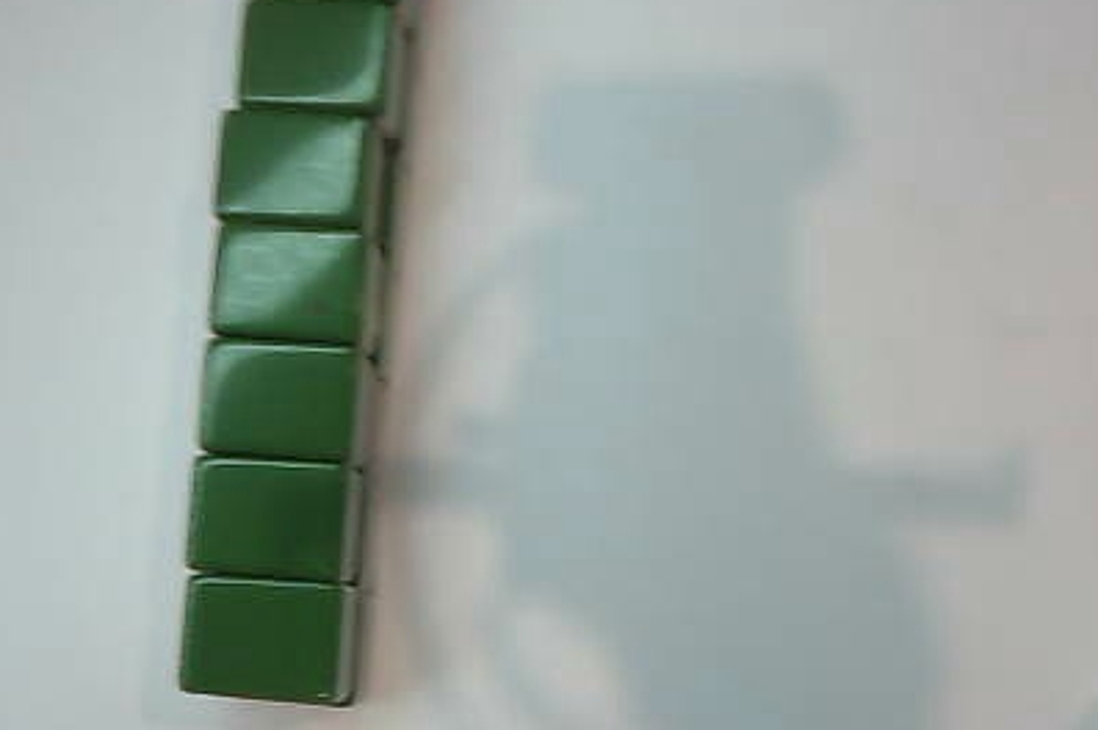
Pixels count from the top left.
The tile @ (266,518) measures 3.1cm across.
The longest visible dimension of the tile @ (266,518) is 4.6cm.
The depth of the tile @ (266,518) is 34.4cm.
